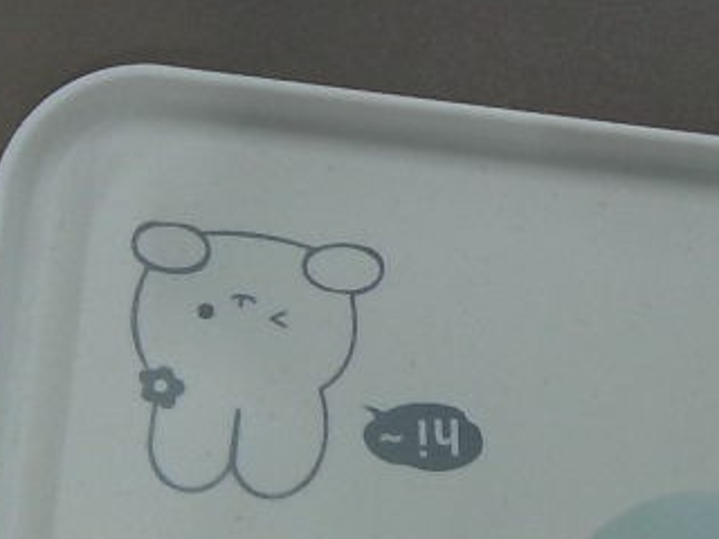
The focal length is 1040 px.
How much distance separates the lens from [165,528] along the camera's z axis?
25.7cm

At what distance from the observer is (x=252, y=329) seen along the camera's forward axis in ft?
0.834

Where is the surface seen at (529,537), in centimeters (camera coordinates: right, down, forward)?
(4.1, 6.5, 25.2)

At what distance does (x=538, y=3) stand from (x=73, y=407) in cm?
14.8

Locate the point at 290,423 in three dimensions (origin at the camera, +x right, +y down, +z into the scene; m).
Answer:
(-0.016, 0.037, 0.255)

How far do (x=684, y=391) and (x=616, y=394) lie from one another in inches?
0.65

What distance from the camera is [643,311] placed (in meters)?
0.247

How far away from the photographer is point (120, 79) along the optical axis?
0.248 metres

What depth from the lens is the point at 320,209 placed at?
25.1cm

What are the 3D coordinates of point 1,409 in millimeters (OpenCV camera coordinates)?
(-84, 33, 257)

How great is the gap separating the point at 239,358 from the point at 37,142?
69 mm

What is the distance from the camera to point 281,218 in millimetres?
252

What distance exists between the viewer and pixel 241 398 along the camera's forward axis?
0.837ft

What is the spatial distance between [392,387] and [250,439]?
3.6 centimetres

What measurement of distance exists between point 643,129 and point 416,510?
0.352 ft

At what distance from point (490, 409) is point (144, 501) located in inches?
3.37

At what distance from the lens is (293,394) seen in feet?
0.834

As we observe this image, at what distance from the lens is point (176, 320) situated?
0.255m
